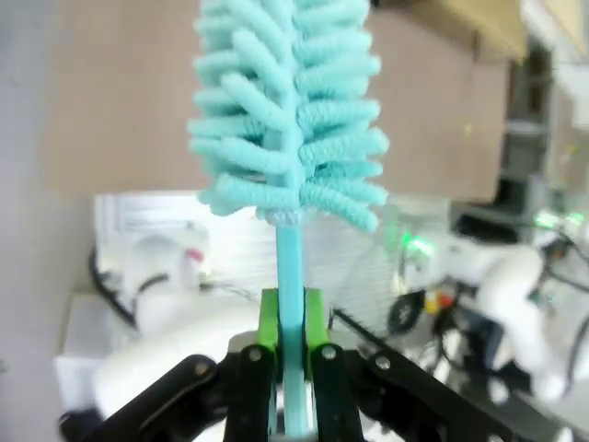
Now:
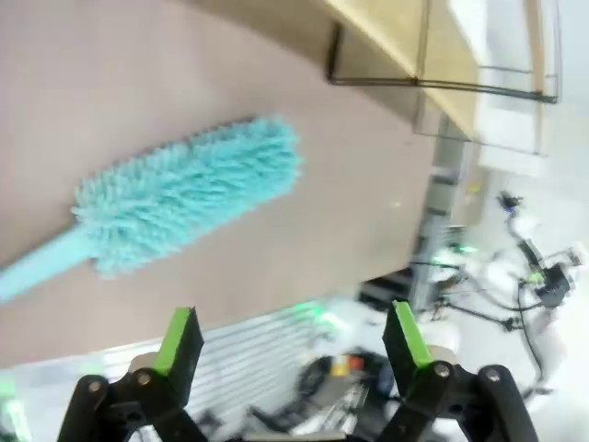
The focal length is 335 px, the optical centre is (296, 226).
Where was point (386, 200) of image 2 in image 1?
[456, 124]
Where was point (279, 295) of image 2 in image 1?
hidden
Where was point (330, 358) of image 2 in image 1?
[423, 293]
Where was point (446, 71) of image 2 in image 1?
out of view
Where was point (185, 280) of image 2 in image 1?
hidden
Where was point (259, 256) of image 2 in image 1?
hidden
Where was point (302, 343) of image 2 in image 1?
[393, 270]
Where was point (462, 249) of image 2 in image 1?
[567, 214]
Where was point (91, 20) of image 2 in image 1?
out of view
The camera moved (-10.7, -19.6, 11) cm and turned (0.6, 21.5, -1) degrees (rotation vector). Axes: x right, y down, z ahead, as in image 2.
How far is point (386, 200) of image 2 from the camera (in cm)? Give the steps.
Match in image 1: (456, 124)
Lens distortion: too large to triangulate
Depth by eye ≈ 79.6 cm
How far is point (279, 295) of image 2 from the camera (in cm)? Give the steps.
Match in image 1: hidden, so can't triangulate
Depth by eye ≈ 57.9 cm
